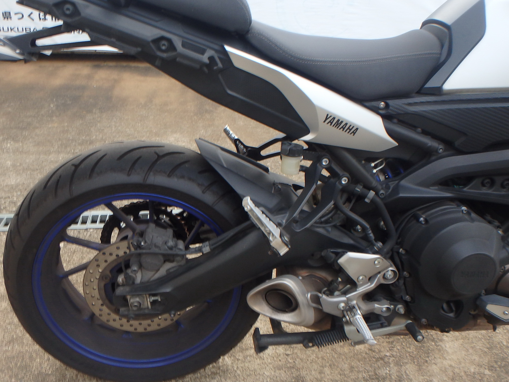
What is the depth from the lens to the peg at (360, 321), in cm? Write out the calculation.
Edge pixels: (349, 303), (371, 345)
Physical size across the line of sight ≈ 9.4 cm
Apparent size = √((371 - 349)² + (345 - 303)²) = 47 px
Focal length ≈ 430 px
Distance from the camera = focal length × physical size / apparent size = 430 × 9.4 / 47 = 86.0 cm
